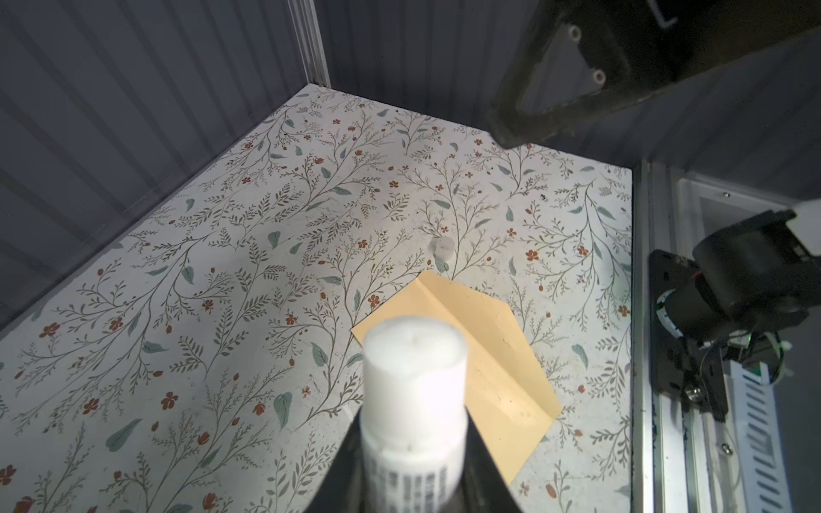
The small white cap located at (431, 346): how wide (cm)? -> 2 cm
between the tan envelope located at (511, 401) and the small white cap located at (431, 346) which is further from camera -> the tan envelope
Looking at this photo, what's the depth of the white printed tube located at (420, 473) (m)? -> 0.06 m
